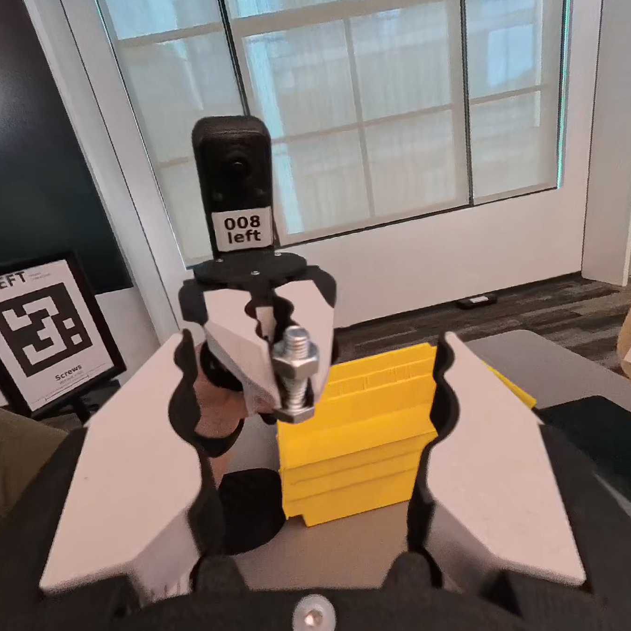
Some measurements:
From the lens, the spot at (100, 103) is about 8 feet away.
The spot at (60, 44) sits 7 feet from the camera.
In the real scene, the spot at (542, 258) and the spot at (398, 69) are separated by 6 feet, point to point.
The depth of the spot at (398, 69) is 9 feet.
